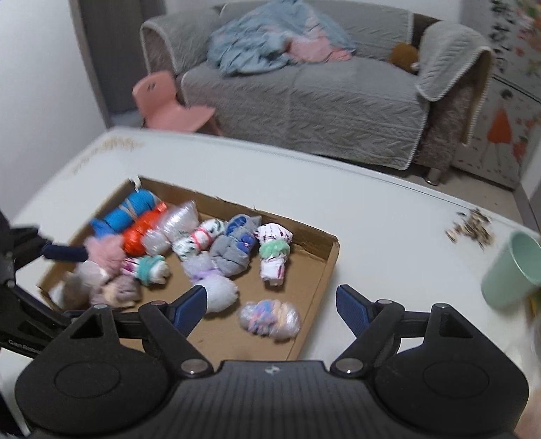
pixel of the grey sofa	(301, 91)
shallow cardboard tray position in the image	(328, 267)
